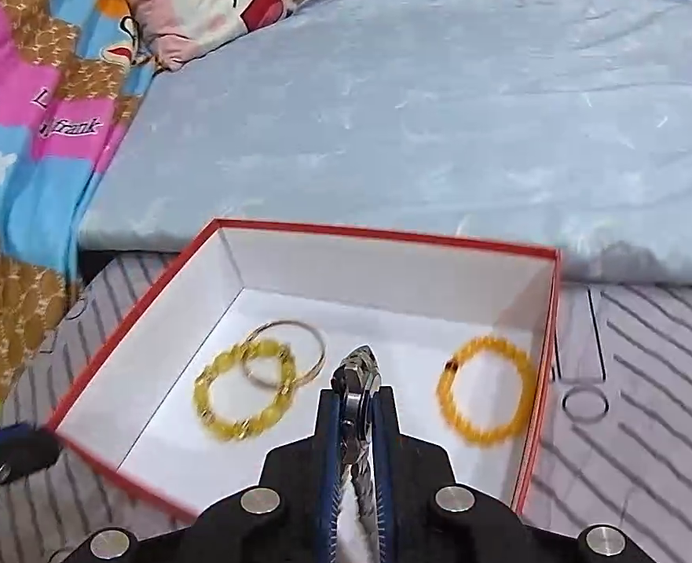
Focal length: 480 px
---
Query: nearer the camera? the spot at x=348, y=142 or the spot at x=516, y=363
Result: the spot at x=516, y=363
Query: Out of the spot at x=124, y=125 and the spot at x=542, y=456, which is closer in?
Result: the spot at x=542, y=456
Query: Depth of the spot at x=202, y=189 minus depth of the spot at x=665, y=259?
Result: 153 millimetres
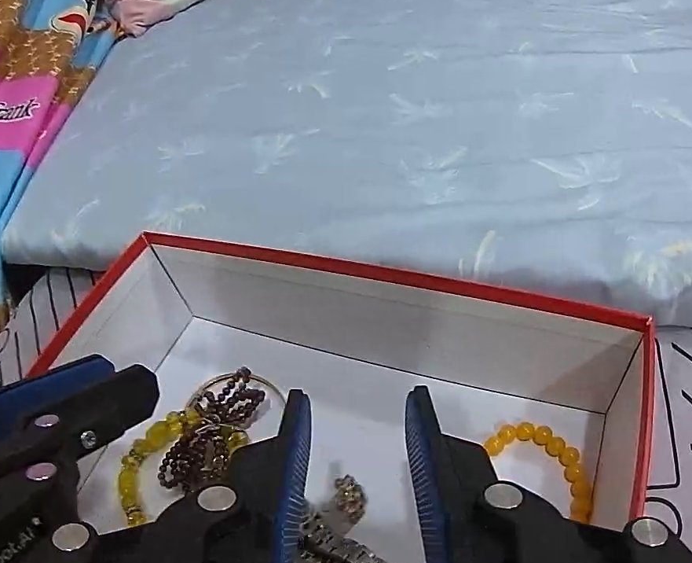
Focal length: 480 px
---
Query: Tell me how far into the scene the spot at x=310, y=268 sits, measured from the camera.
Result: 192 millimetres
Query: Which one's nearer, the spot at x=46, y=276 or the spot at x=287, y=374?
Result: the spot at x=287, y=374
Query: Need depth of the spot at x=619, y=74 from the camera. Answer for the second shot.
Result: 305 millimetres
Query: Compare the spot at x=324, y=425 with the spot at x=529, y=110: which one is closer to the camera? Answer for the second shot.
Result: the spot at x=324, y=425
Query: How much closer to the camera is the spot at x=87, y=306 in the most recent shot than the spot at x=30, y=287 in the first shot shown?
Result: 210 millimetres
